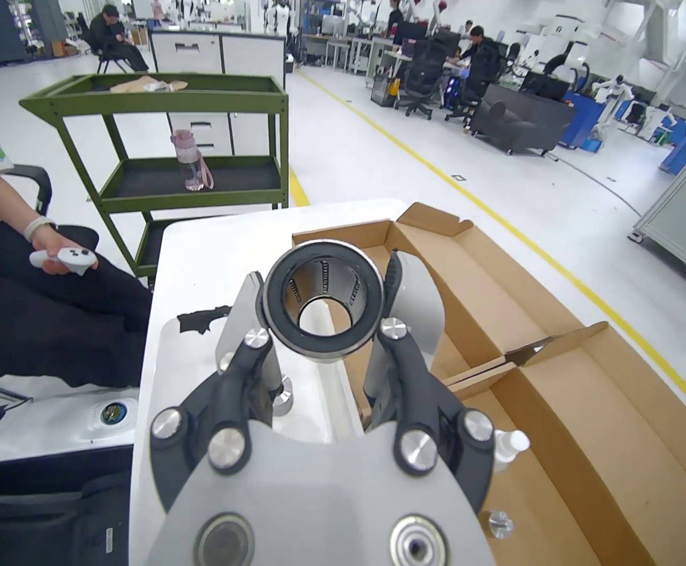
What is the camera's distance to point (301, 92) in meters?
3.919

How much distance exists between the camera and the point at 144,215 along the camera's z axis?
3.731 ft

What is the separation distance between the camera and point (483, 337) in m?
0.357

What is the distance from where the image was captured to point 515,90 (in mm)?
2722

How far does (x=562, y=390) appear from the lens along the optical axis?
0.313 metres

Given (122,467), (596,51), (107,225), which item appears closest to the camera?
(122,467)

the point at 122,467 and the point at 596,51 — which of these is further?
the point at 596,51

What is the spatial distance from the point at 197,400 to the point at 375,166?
2.428 metres

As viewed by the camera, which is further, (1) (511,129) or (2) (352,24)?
(2) (352,24)

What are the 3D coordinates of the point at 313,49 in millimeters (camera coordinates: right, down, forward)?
(-492, -4434, 4937)

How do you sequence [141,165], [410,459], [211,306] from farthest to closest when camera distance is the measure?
1. [141,165]
2. [211,306]
3. [410,459]

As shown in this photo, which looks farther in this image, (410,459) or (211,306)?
(211,306)

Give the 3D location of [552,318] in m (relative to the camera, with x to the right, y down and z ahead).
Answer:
(0.395, 0.088, 0.454)

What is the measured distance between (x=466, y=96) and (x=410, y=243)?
167.68 inches

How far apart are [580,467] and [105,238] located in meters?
1.842

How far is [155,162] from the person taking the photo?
104.4 cm

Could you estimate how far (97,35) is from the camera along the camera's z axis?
9.263ft

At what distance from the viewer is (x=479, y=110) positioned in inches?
124.49

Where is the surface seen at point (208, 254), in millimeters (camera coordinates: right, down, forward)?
(-261, -34, 512)

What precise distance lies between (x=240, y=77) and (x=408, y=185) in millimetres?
1479

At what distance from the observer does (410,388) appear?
0.072 meters

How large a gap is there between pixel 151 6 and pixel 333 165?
16.299 ft

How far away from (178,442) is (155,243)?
1270 mm
